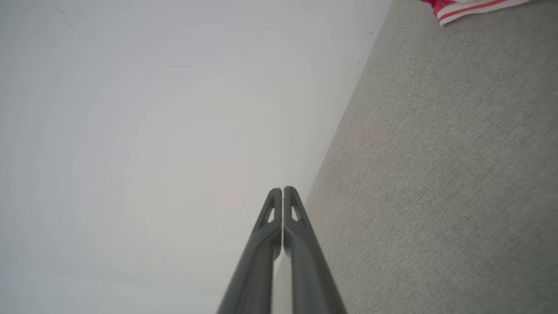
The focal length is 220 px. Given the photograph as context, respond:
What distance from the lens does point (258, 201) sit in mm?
714

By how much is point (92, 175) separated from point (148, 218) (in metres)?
0.200

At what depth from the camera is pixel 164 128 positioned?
1.829 ft

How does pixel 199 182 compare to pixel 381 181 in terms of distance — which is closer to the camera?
pixel 381 181

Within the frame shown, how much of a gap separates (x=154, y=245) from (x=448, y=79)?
0.860m

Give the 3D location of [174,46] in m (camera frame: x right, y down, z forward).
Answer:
(-0.229, -0.243, 0.476)

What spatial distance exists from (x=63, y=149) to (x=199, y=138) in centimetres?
36.5

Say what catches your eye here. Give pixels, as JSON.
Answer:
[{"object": "garment", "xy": [471, 6]}]

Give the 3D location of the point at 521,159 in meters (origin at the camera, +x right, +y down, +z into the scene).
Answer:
(0.143, 0.002, 0.120)

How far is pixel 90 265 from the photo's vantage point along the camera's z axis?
74.8 cm

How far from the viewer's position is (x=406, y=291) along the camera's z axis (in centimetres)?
17.9

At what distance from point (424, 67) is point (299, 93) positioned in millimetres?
372

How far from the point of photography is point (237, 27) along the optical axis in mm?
477

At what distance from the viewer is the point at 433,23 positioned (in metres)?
0.217

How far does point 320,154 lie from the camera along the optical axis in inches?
26.00

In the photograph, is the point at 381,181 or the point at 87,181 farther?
the point at 87,181

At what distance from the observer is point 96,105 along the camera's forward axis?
0.520m

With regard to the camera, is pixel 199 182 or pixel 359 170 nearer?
pixel 359 170
